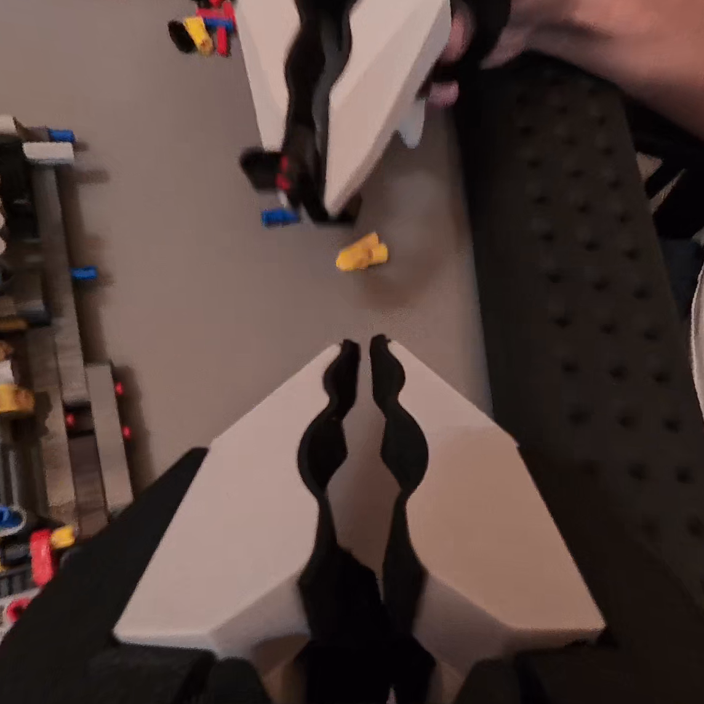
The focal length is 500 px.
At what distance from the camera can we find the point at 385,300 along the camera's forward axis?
221 millimetres

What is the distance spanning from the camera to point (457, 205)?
0.835 ft

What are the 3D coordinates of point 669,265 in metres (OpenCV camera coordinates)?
(0.213, -0.056, 0.334)

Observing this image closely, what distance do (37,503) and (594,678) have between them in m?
0.166

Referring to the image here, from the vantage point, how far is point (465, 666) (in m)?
0.066

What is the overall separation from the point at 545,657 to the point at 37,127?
257 millimetres

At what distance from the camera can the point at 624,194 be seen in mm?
256

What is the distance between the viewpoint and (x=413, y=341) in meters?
0.215

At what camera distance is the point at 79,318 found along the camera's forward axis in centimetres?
18.8

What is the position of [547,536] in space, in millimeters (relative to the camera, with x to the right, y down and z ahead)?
(31, 29, 74)

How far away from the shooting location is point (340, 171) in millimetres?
143

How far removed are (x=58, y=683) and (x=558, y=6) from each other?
30.0cm

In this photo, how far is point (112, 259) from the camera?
20.2cm

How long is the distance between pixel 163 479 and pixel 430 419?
0.174 feet

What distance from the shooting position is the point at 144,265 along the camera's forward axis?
20.3cm

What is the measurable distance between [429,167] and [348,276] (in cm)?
8.2

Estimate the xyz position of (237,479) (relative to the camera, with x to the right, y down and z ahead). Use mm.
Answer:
(-21, 23, 88)
